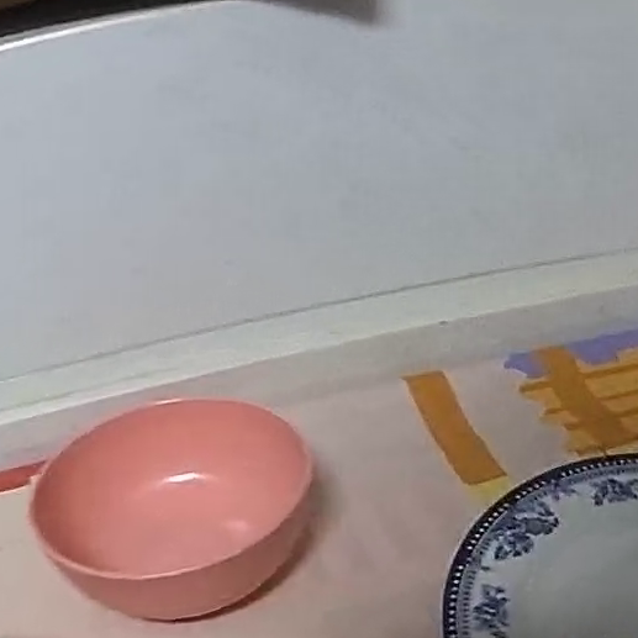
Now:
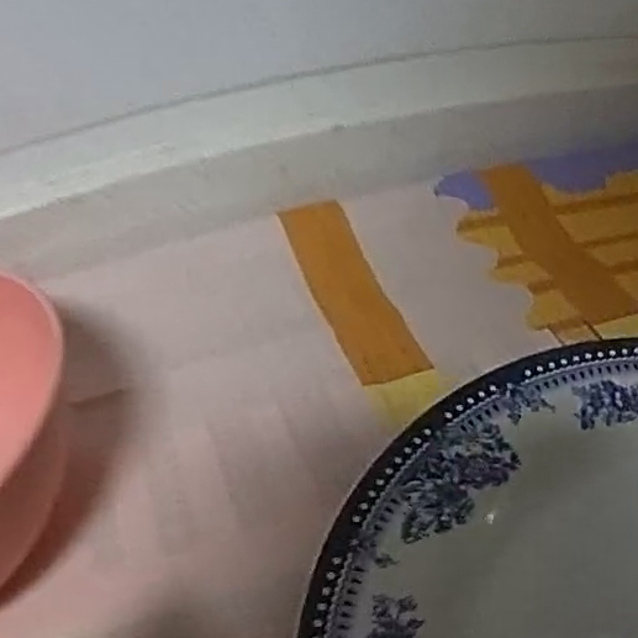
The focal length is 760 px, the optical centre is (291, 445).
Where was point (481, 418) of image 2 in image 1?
[537, 499]
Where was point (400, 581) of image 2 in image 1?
[495, 579]
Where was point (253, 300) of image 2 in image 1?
[393, 433]
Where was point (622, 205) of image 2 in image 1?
[629, 371]
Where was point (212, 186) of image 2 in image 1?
[363, 358]
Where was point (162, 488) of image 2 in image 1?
[349, 538]
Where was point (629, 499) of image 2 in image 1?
[624, 542]
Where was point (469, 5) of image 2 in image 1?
[529, 236]
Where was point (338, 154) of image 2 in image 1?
[443, 339]
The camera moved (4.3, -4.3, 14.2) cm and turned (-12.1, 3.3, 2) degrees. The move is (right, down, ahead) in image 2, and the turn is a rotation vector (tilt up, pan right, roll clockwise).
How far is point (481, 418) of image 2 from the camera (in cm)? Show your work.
In image 1: (537, 499)
Lens distortion: too large to triangulate
Estimated depth ~ 19.7 cm
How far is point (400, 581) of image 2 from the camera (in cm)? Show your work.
In image 1: (495, 579)
Lens distortion: too large to triangulate
Estimated depth ~ 16.9 cm
